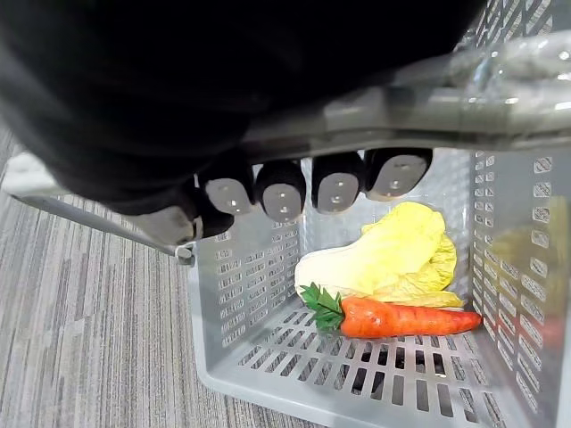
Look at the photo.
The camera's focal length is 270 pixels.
**Which is the more distant of the basket handle at column 464, row 98 and the carrot at column 401, row 317?**
Given the basket handle at column 464, row 98 and the carrot at column 401, row 317, the farther one from the lens is the carrot.

**Which one is closer to the lens, the spot at pixel column 134, row 341 or the spot at pixel column 349, row 166, in this image?**
Checking the spot at pixel column 134, row 341 against the spot at pixel column 349, row 166, the one with less depth is the spot at pixel column 349, row 166.

**Assess if the spot at pixel column 456, row 361 is at a larger distance from the camera than the spot at pixel column 134, row 361.**
No.

